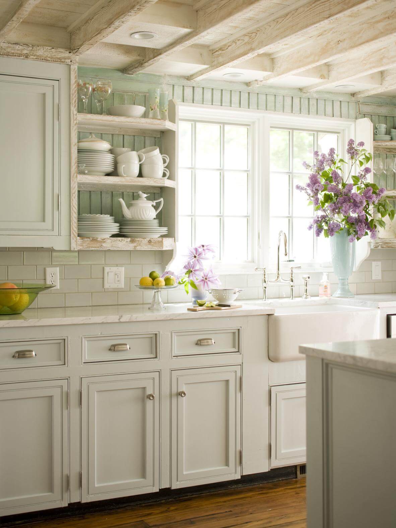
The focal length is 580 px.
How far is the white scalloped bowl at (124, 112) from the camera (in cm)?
319.1
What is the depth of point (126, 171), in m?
3.197
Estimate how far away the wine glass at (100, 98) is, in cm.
320.9
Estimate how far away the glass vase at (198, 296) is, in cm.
328.7
